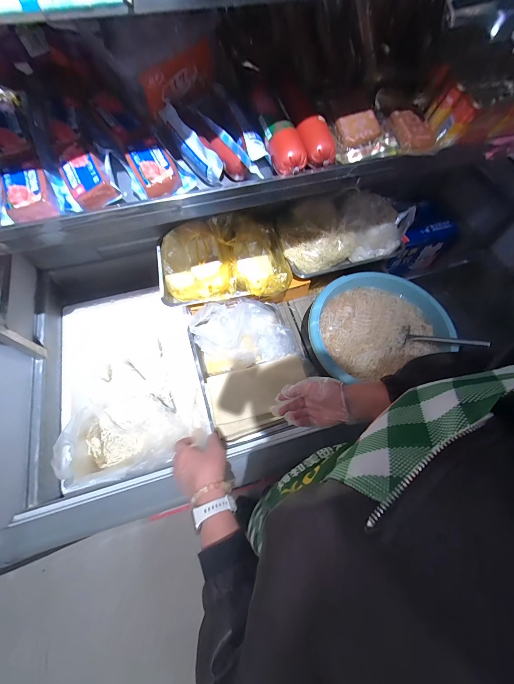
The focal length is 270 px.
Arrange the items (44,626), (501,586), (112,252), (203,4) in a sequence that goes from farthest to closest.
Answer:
(44,626) > (112,252) > (203,4) > (501,586)

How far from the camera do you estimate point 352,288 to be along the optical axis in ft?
2.663

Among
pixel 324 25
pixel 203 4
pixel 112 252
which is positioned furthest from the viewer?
pixel 112 252

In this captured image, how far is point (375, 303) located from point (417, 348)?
16.9 cm

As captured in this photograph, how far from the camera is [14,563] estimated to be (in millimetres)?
516

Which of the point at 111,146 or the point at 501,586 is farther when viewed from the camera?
the point at 111,146

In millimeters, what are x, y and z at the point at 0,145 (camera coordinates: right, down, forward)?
(-420, -323, 440)

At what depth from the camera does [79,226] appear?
1.477ft

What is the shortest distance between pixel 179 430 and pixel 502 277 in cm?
116.5

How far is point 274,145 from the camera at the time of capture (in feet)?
1.568

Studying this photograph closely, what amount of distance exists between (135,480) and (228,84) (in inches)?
32.19

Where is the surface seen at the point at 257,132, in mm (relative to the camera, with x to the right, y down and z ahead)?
(1, -378, 485)

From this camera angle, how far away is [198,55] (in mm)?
455

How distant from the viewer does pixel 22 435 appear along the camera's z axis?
0.648m

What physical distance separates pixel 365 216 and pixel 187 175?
1.909 ft

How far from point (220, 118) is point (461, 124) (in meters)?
0.450

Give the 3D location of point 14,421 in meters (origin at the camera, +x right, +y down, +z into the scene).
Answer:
(-0.576, 0.190, 0.640)

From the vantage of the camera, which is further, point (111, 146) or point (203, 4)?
point (111, 146)

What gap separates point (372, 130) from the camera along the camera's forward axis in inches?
19.80

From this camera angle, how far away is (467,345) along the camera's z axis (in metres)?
0.657

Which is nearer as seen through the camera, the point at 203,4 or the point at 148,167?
the point at 203,4

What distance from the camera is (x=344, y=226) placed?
761mm

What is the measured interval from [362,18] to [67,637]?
2.060 metres
